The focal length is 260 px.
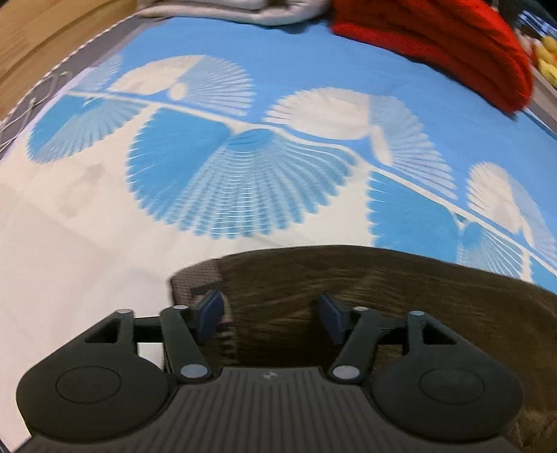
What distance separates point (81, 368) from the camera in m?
0.050

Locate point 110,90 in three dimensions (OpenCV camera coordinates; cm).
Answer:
(-27.7, -24.4, 33.0)

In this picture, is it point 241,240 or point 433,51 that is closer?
point 241,240

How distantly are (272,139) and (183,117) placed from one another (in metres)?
0.122

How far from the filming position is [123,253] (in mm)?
215

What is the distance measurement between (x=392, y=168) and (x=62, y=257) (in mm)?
391

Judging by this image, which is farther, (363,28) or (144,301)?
(363,28)

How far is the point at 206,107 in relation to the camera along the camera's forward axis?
310 mm

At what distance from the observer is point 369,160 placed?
0.948 ft

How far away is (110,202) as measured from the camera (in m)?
0.238

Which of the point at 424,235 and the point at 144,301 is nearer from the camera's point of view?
the point at 144,301

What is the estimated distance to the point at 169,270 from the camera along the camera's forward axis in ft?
0.699

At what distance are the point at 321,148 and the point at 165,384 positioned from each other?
285mm

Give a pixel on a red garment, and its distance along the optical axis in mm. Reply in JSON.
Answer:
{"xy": [452, 45], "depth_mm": 357}

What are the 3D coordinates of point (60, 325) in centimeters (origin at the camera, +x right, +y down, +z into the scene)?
(-20.6, 8.9, 17.6)

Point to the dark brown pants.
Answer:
(348, 289)

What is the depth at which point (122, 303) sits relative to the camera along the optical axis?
0.641 feet

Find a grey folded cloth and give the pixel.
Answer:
(236,10)

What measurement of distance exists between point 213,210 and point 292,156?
0.356 feet

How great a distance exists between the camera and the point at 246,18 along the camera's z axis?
45.1 cm
